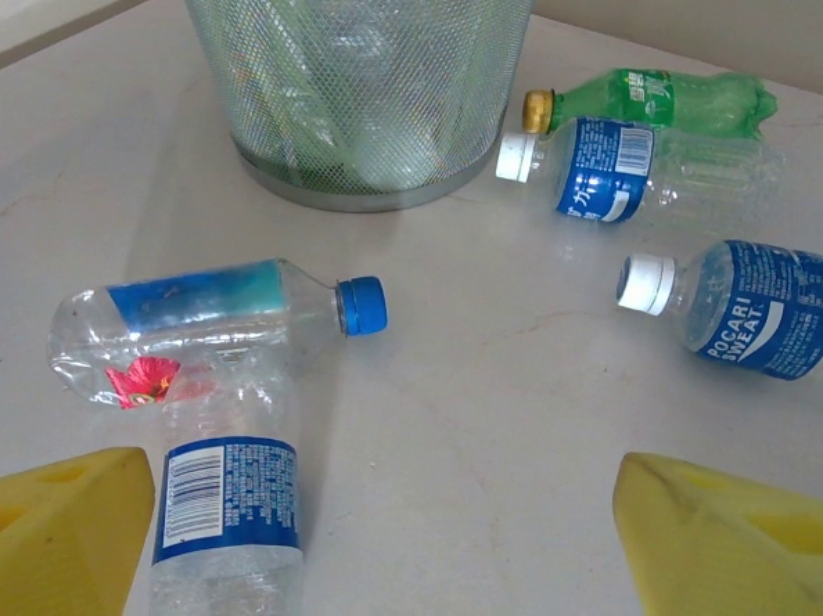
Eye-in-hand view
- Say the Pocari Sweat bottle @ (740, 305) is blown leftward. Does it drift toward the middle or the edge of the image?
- the middle
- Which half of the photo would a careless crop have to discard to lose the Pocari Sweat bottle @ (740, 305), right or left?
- right
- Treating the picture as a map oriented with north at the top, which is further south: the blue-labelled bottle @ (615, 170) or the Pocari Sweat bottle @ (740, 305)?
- the Pocari Sweat bottle
